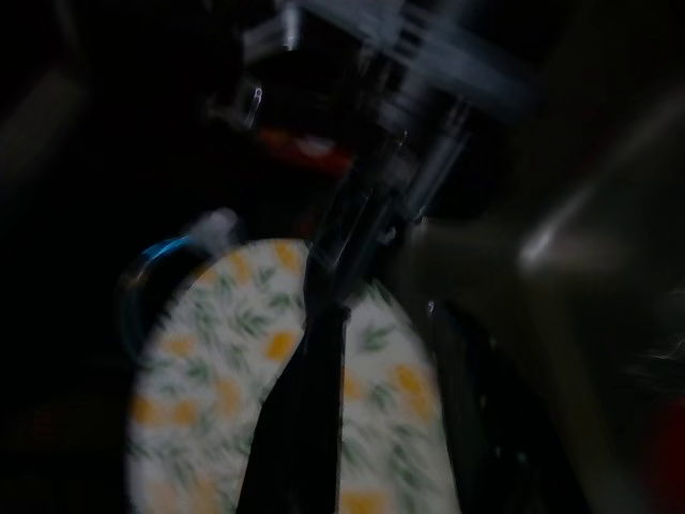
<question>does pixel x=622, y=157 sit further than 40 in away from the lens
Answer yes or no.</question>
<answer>No</answer>
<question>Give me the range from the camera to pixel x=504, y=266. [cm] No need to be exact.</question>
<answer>59 cm</answer>
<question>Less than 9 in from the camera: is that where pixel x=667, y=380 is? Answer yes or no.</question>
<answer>No</answer>
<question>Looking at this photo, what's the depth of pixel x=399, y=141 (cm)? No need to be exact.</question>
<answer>13 cm</answer>
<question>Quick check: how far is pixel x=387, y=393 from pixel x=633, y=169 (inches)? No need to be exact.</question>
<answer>17 in</answer>
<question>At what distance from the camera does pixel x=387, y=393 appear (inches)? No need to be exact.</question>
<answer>7 in</answer>
